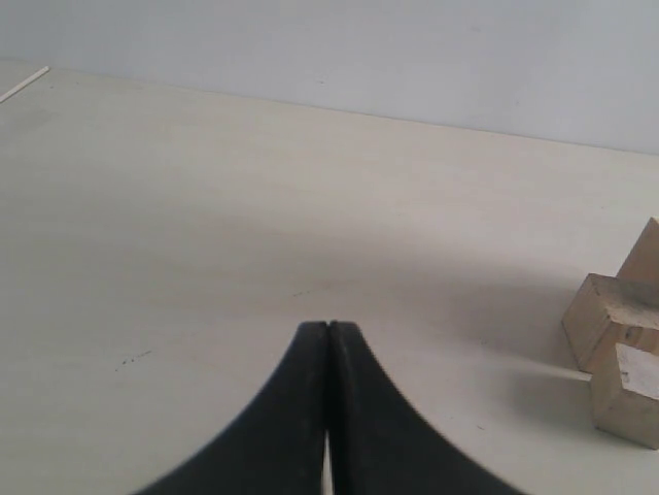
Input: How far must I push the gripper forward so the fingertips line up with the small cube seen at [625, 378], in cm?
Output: It's 14.9 cm.
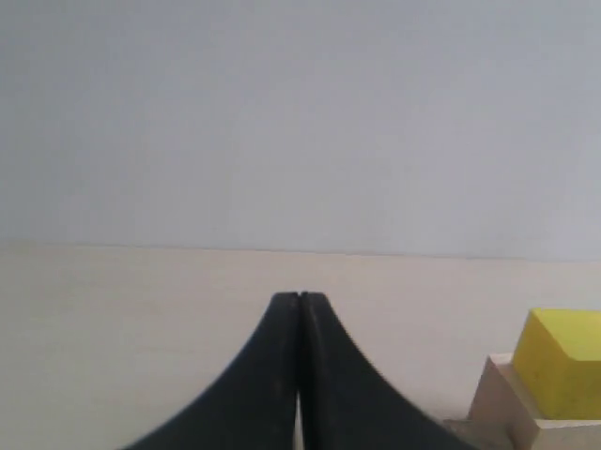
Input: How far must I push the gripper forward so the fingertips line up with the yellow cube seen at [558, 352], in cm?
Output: It's 19.1 cm.
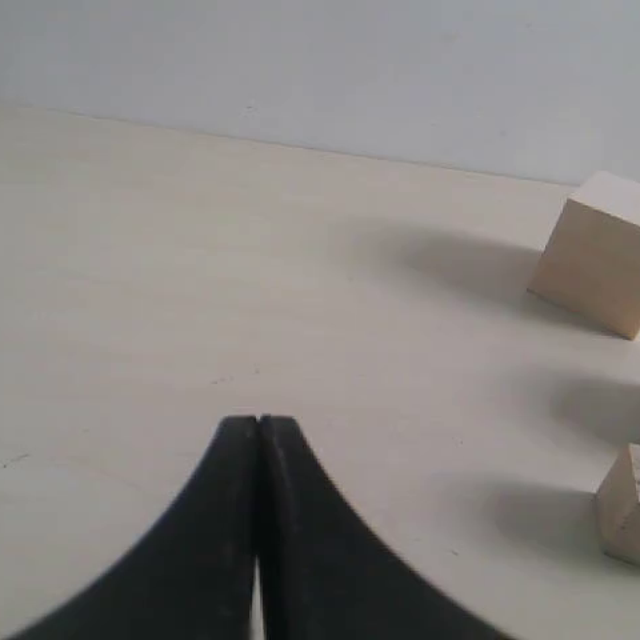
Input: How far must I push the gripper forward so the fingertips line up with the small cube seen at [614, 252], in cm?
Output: It's 32.5 cm.
